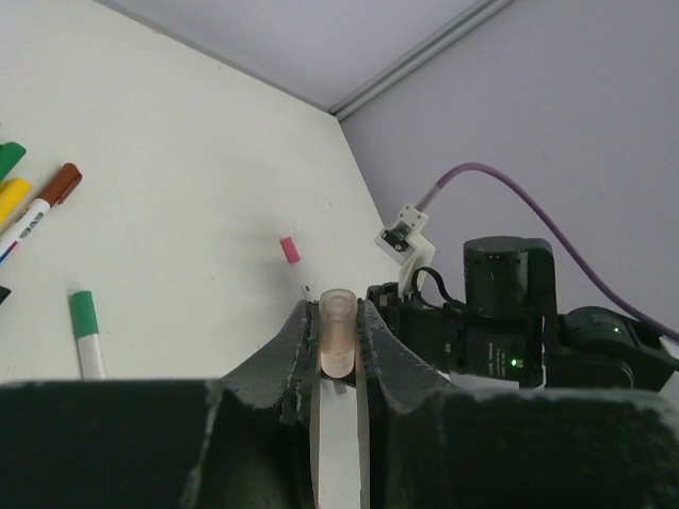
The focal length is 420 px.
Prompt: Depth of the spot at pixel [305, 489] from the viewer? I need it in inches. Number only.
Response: 3.1

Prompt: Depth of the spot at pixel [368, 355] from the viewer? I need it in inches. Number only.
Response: 3.7

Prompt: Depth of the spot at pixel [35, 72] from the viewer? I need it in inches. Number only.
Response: 12.8

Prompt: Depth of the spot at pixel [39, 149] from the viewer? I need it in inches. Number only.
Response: 11.8

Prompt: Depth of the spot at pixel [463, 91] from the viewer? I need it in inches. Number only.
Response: 28.9

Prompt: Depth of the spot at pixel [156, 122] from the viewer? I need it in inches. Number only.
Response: 16.1

